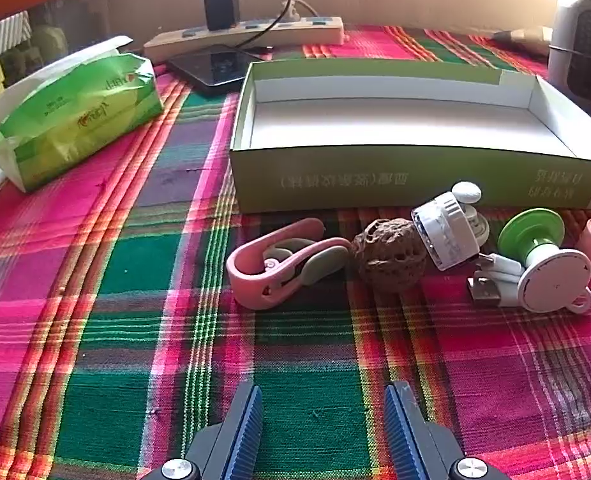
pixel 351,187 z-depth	7 in
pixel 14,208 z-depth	9 in
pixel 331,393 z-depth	5 in
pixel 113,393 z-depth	5 in
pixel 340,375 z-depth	5 in
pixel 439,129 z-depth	10 in
